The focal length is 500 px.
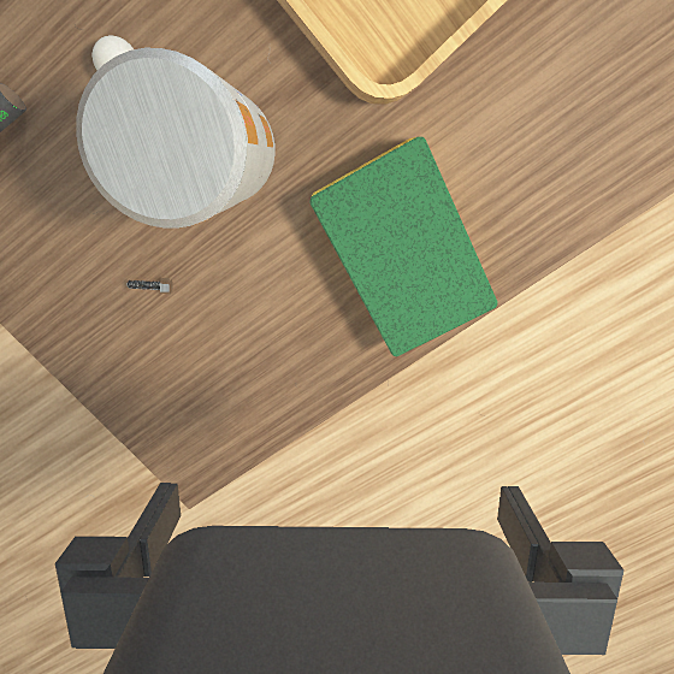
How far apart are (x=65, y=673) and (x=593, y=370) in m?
0.531

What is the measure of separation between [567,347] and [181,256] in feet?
0.907

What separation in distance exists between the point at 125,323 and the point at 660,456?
41.5 cm

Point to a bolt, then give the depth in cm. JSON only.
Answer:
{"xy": [152, 285], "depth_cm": 32.8}

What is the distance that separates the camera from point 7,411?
1.204 feet

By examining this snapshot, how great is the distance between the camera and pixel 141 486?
391 millimetres

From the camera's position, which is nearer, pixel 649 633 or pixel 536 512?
pixel 536 512

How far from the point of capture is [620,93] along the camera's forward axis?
11.81 inches

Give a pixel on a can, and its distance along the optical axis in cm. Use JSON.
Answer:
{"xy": [171, 139], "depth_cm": 19.2}

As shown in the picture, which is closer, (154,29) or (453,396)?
(154,29)

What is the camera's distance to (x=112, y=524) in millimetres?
403

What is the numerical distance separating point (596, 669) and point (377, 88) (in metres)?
0.538

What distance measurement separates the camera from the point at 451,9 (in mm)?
281

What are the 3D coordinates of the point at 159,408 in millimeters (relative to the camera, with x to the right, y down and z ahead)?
(-131, 53, 367)

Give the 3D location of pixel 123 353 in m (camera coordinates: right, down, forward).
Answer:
(-0.151, 0.011, 0.351)

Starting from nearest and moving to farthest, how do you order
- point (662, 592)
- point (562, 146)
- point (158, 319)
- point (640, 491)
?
point (562, 146), point (158, 319), point (640, 491), point (662, 592)

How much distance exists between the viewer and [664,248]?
334 millimetres

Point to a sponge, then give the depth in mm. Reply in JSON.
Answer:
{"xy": [405, 246], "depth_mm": 293}

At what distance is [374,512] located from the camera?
1.323ft

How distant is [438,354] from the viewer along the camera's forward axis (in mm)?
357
